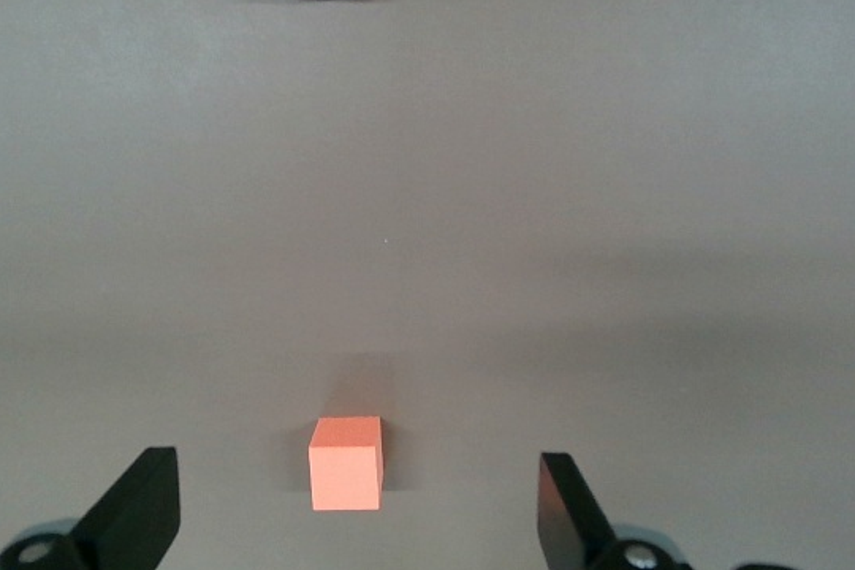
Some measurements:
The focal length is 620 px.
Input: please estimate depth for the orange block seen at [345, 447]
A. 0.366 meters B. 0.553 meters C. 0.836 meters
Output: B
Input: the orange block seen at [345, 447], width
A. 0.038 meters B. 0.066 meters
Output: B
